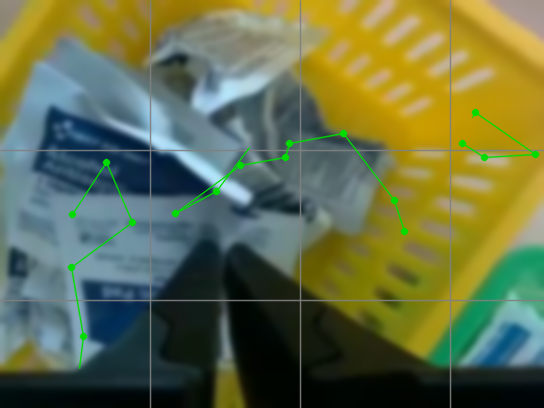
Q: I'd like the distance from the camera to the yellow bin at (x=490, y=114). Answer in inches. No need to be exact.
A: Around 5 inches
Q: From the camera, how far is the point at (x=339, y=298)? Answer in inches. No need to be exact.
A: Around 6 inches
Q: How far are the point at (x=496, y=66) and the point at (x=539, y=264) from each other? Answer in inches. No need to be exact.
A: Around 2 inches
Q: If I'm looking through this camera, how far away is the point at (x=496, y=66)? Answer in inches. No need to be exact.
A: Around 5 inches
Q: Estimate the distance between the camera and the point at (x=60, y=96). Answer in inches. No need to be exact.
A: Around 4 inches
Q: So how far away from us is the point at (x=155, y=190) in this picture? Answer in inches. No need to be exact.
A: Around 5 inches
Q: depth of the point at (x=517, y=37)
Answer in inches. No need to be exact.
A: Around 4 inches
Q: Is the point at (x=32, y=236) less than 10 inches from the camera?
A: Yes
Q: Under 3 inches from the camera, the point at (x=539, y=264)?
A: No
